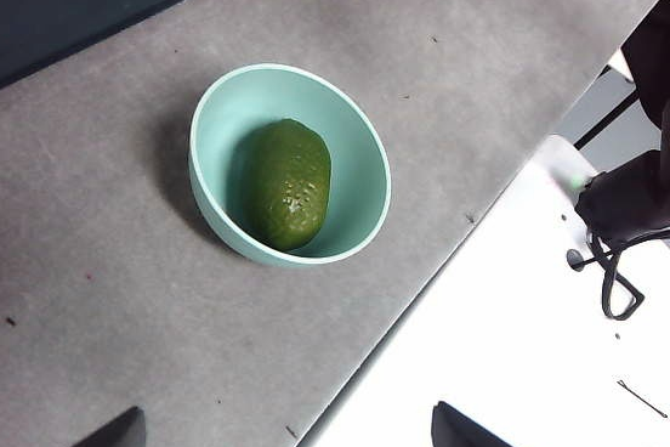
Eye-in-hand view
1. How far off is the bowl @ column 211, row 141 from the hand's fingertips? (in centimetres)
23.9
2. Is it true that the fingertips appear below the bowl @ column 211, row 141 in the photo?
Yes.
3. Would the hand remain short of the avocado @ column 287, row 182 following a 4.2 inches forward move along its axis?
Yes.
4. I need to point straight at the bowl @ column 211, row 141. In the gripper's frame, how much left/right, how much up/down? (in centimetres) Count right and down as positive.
(-4.8, -3.8)
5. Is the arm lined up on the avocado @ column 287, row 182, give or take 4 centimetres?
Yes.
